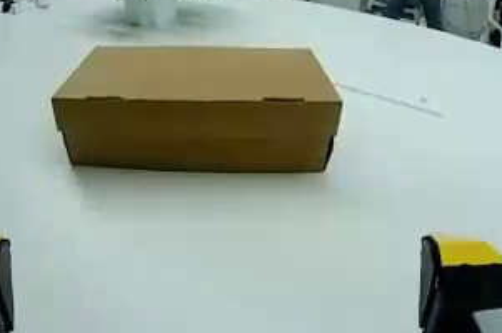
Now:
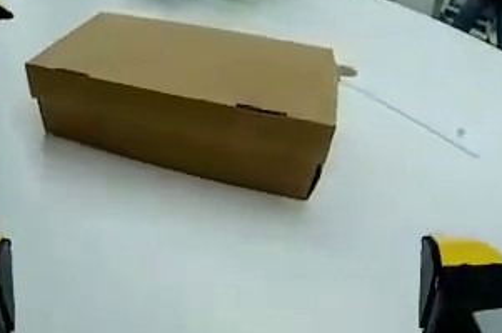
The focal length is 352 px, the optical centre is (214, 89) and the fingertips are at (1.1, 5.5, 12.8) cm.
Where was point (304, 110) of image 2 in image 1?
[313, 95]
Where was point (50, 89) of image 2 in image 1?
[78, 118]
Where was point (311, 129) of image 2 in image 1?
[324, 108]
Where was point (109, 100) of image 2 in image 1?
[136, 118]
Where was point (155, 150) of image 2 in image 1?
[177, 157]
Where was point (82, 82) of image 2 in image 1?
[114, 105]
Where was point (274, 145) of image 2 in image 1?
[292, 129]
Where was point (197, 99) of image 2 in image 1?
[221, 100]
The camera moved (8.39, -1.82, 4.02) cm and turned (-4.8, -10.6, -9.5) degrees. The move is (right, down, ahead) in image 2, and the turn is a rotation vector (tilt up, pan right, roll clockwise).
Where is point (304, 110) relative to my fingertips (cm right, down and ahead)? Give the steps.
Match in image 1: (313, 95)
Lens distortion: small
Corrected for the turn = (313, 95) rotated by (4.8, 10.6, 9.5) degrees = (388, 88)
Parallax in x = 388 - 304 = 84 px
Pixels from centre = 388 - 214 = 174 px
Depth = (focal length * move right - pixels from centre * move ahead) / parallax = (352 * 8.39 - 174 * 4.02) / 84 = (2953.28 - 699.48) / 84 = 2253.8 / 84 = 26.8 cm
Right of the camera ≈ 7.0 cm
Down from the camera ≈ 1.7 cm
From the fingertips = (right, down, depth) - fingertips = (7.0, 1.7, 26.8) - (1.1, 5.5, 12.8) = (5.9, -3.8, 14.0) cm
Between the fingers? no
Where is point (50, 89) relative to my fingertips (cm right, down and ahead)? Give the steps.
Match in image 1: (78, 118)
Lens distortion: large, but it mostly cancels out here
Corrected for the turn = (78, 118) rotated by (4.8, 10.6, 9.5) degrees = (148, 71)
Parallax in x = 148 - 50 = 98 px
Pixels from centre = 148 - 214 = -66 px
Depth = (focal length * move right - pixels from centre * move ahead) / parallax = (352 * 8.39 - (-66) * 4.02) / 98 = (2953.28 - (-265.32)) / 98 = 3218.6 / 98 = 32.8 cm
Right of the camera ≈ -16.4 cm
Down from the camera ≈ 0.0 cm
From the fingertips = (right, down, depth) - fingertips = (-16.4, 0.0, 32.8) - (1.1, 5.5, 12.8) = (-17.5, -5.5, 20.0) cm
Between the fingers? no
